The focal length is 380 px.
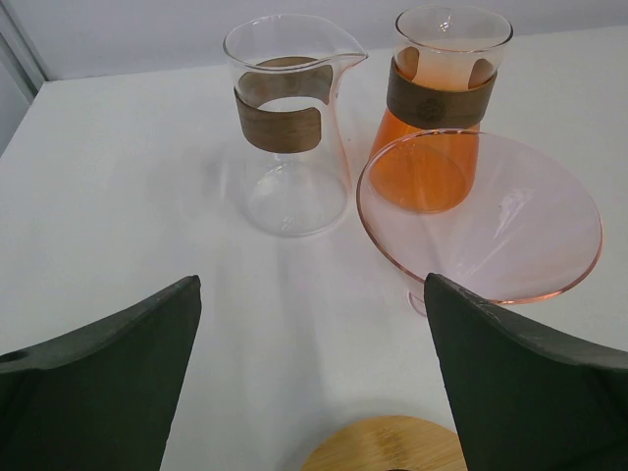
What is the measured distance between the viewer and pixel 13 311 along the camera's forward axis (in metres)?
0.262

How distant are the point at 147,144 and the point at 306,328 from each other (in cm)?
25.5

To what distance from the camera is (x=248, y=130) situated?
24.3 centimetres

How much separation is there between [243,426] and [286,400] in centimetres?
2.7

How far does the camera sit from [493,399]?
3.71 inches

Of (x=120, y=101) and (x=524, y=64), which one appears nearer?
(x=120, y=101)

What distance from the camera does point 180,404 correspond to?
220 mm

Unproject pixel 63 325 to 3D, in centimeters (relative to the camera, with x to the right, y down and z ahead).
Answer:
(-17.0, 5.8, 25.4)

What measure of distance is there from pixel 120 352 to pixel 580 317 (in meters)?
0.272

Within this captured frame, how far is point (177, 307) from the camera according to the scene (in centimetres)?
12.4

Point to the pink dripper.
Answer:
(481,221)

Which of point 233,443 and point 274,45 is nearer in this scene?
point 233,443

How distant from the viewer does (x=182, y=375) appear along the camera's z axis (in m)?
0.128

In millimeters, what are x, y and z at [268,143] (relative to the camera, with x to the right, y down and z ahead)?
(-31, -59, 240)

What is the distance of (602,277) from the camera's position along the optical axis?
268mm

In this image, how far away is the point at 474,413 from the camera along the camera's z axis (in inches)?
4.14

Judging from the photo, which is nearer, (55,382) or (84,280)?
(55,382)

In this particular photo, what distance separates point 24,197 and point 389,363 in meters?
0.337
